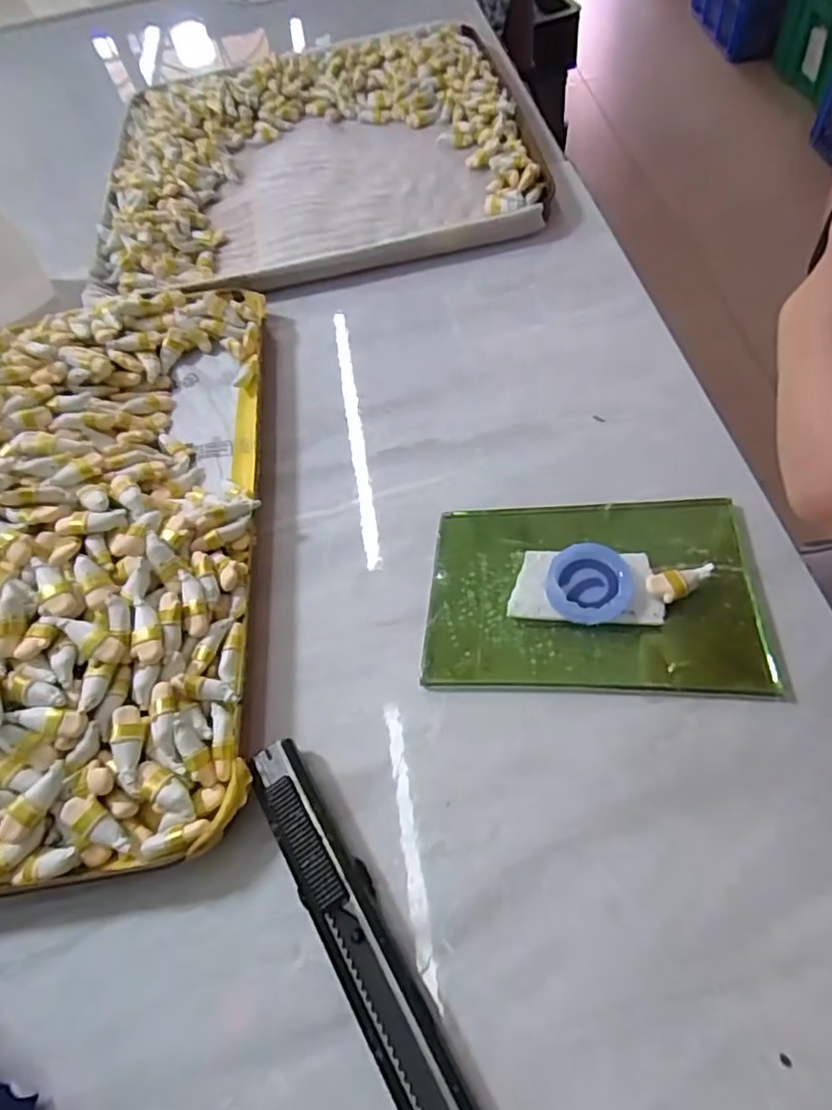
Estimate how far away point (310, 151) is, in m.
0.337
